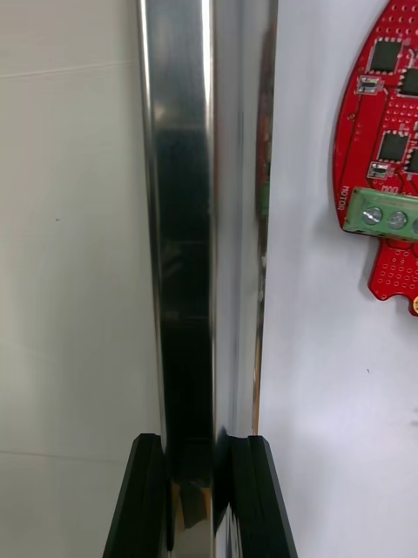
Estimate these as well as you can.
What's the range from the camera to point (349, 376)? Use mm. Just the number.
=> 108
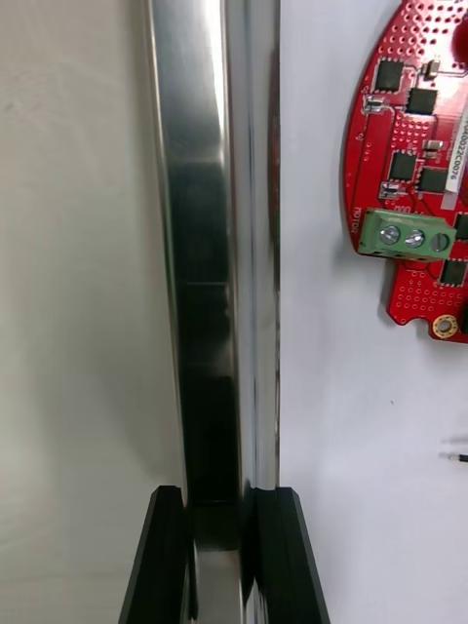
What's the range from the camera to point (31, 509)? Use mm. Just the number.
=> 110
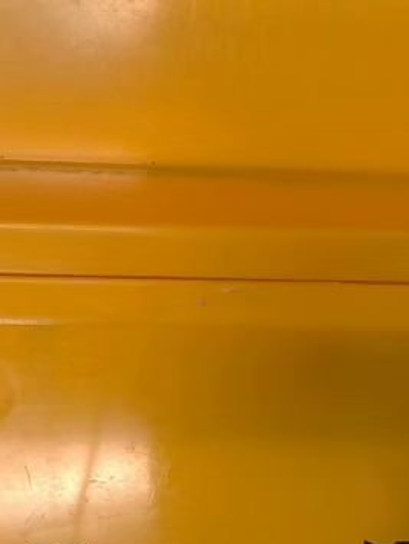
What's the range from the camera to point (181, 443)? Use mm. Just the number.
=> 263
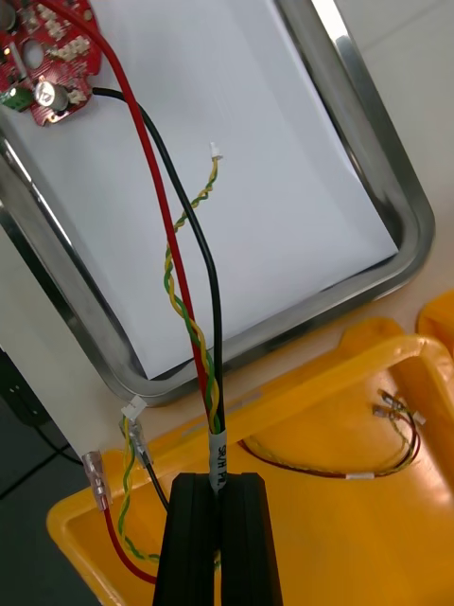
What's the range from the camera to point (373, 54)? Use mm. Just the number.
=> 249
